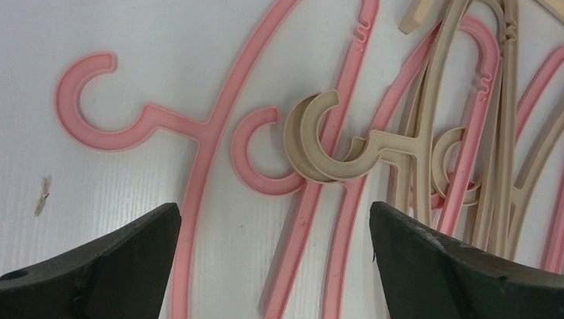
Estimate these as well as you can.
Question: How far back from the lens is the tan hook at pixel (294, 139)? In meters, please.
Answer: 0.291 meters

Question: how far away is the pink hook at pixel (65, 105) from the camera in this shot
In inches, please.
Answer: 10.1 inches

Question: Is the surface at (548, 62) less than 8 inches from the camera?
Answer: no

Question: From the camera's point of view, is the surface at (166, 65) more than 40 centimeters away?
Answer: no

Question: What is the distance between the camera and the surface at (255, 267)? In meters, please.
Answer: 0.287 meters

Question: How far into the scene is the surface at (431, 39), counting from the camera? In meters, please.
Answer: 0.344 meters

